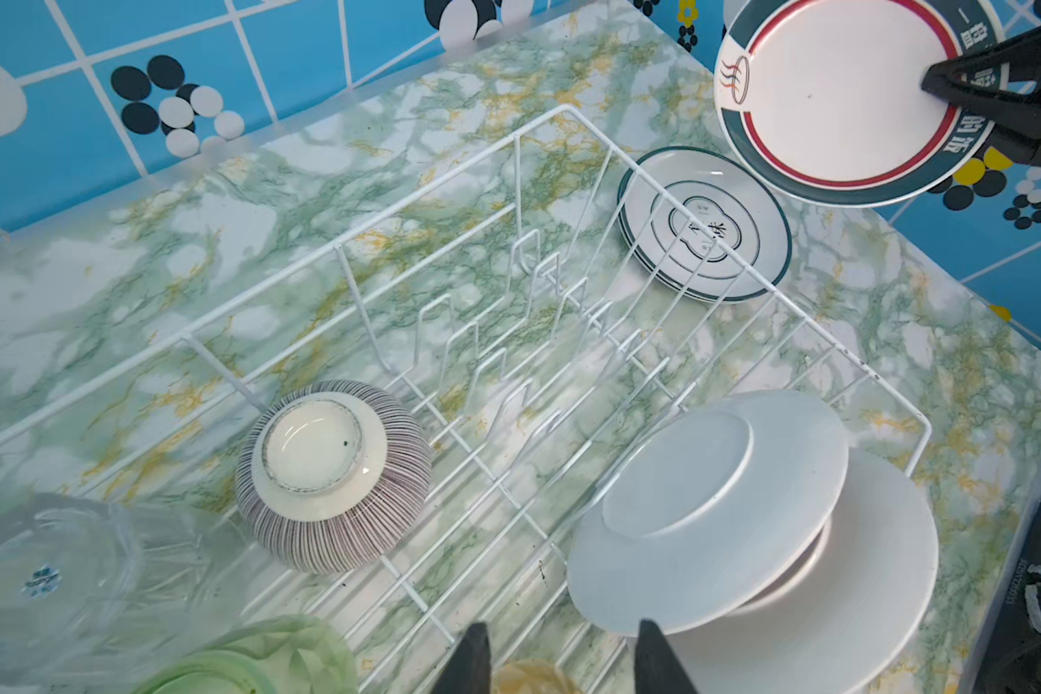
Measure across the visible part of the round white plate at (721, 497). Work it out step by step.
True size ≈ 16.3 cm
Edge pixels: (597, 624), (821, 400)
Size in pixels = sqrt((821 - 597)^2 + (624 - 400)^2) = 317 px
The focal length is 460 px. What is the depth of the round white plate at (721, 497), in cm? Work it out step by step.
Distance from the camera = focal length * true size / size in pixels = 460 * 16.3 / 317 = 23.7 cm
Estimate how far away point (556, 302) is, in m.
0.413
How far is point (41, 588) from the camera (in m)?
0.181
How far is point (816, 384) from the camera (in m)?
0.433
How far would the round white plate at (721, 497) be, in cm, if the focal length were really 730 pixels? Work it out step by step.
Distance from the camera = focal length * true size / size in pixels = 730 * 16.3 / 317 = 37.5 cm
